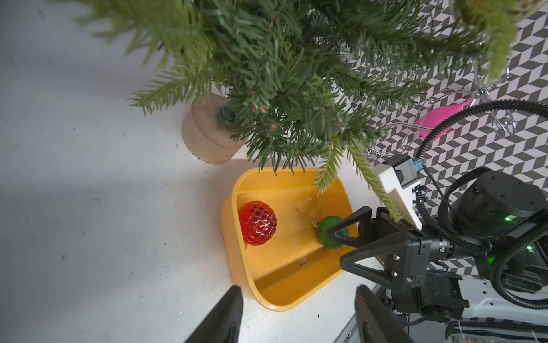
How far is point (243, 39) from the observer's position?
89mm

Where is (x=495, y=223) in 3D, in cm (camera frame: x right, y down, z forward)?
(23.5, 4.6, 21.3)

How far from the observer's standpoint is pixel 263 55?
9.5 cm

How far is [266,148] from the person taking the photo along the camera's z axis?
13.3 centimetres

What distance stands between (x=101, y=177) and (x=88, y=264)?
79mm

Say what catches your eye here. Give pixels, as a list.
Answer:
- green bauble (330, 222)

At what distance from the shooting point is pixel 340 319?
359mm

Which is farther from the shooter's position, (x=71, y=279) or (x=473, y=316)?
(x=473, y=316)

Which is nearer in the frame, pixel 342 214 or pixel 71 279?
pixel 71 279

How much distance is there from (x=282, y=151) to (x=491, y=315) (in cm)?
47.3

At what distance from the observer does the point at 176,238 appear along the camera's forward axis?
0.226 metres

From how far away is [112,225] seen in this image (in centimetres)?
19.3

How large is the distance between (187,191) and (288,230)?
0.595 feet

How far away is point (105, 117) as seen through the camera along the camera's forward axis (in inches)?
8.60

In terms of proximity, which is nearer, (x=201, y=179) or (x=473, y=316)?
(x=201, y=179)

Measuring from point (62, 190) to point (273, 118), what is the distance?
8.39 inches

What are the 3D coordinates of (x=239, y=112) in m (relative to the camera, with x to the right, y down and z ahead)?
(-0.028, -0.039, 0.119)

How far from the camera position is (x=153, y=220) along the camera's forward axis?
0.710 feet
